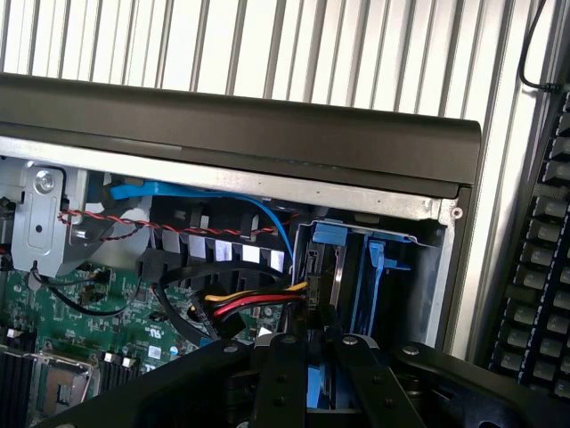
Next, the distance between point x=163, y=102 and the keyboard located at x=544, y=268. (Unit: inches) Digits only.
11.8
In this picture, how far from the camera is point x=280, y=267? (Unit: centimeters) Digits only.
24.3
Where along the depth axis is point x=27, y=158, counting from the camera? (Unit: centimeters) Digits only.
19.8
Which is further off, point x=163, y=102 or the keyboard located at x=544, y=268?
keyboard located at x=544, y=268
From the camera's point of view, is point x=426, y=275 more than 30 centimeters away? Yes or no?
no
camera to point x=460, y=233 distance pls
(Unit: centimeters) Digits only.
15.3
